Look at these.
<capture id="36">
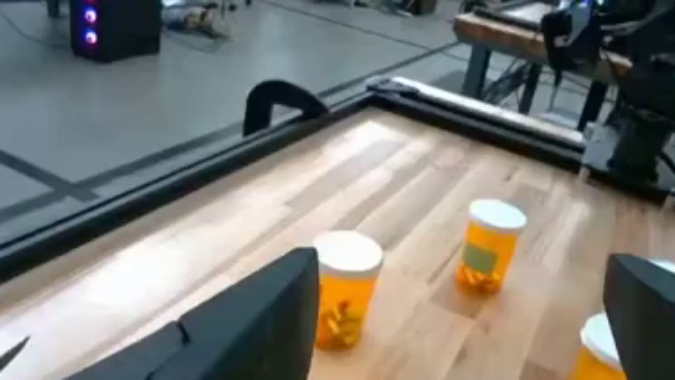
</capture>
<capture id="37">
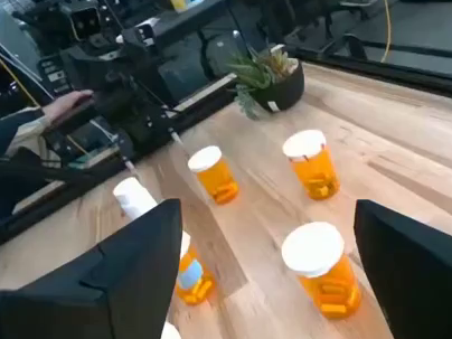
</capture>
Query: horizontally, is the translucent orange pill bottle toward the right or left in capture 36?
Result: Right
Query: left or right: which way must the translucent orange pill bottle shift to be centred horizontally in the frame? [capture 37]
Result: Left
